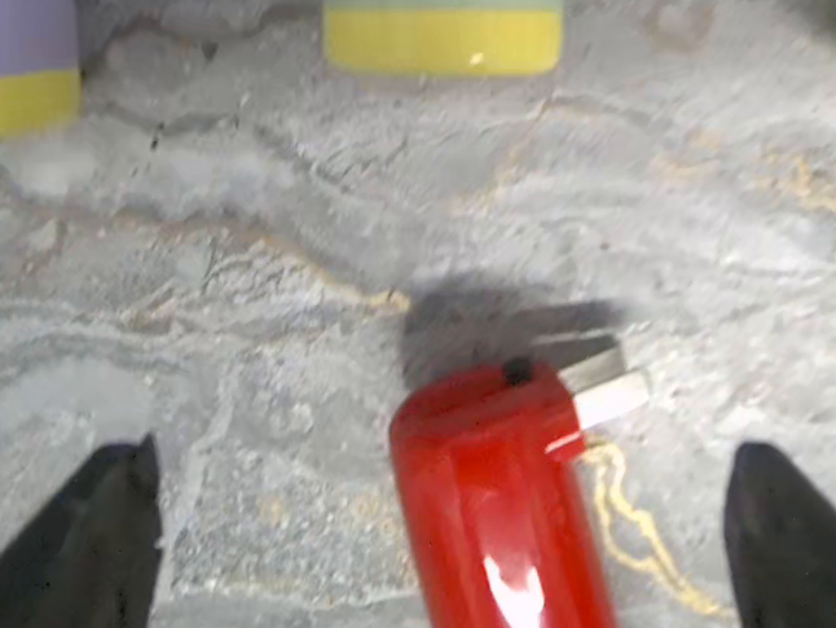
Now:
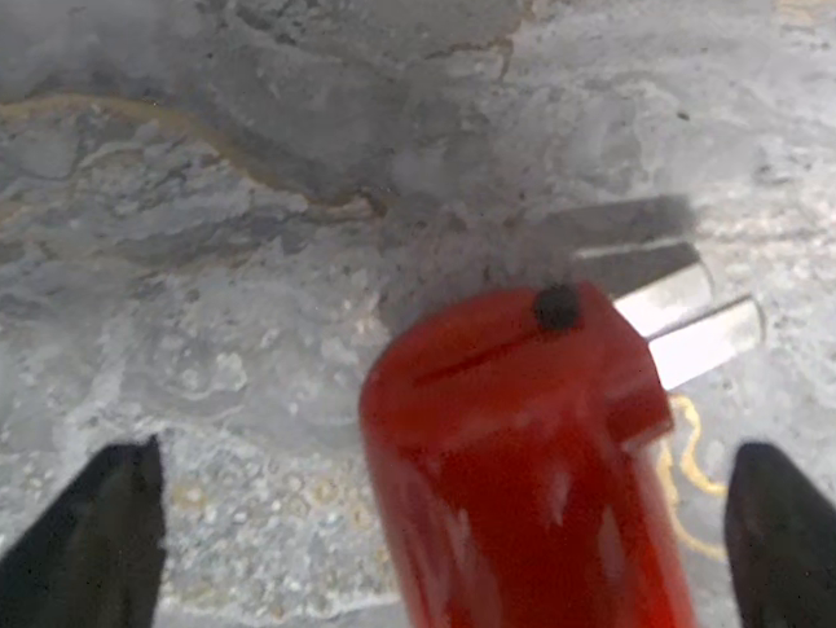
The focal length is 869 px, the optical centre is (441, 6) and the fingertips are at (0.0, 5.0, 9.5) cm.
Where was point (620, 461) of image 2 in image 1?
[564, 490]
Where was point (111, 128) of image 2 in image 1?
[234, 246]
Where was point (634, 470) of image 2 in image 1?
[574, 498]
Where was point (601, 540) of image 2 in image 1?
[551, 549]
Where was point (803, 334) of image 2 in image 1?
[692, 402]
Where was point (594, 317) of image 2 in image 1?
[543, 383]
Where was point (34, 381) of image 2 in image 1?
[171, 419]
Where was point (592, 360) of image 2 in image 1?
[541, 414]
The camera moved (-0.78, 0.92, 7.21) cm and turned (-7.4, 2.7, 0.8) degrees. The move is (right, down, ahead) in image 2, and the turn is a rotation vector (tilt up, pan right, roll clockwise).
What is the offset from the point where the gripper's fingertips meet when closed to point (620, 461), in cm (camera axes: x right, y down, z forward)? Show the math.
Same point in image 1: (564, 490)
Lens distortion: small, but non-square pixels can throw off triangulation
Depth by eye ≈ 10.0 cm
Right of the camera ≈ 2.1 cm
Down from the camera ≈ 4.9 cm
Offset = (right, down, depth) - fingertips = (2.1, 4.9, 10.0) - (0.0, 5.0, 9.5) = (2.1, -0.1, 0.5) cm
Would the fingertips close on that exact spot? maybe
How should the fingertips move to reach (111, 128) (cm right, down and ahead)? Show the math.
Same point in image 1: (234, 246)
Lens distortion: small
With the camera's turn undone = (234, 246) rotated by (7.4, -2.7, -0.8) degrees = (199, 134)
Disparity in x = 199 - 111 = 88 px
Pixels from centre = 199 - 441 = -242 px
Depth = (focal length × move right - pixels from centre × move ahead) / disparity = (869 × (-0.78) - (-242) × 7.21) / 88 = (-677.82 - (-1744.82)) / 88 = 1067 / 88 = 12.1 cm
Right of the camera = (x - centre x) × depth / focal length = (111 - 441) × 12.1 / 869 = -4.6 cm
Down from the camera = (y - centre y) × depth / focal length = (128 - 6) × 12.1 / 869 = 1.7 cm
Offset = (right, down, depth) - fingertips = (-4.6, 1.7, 12.1) - (0.0, 5.0, 9.5) = (-4.6, -3.3, 2.6) cm
Would the fingertips close on that exact spot? no
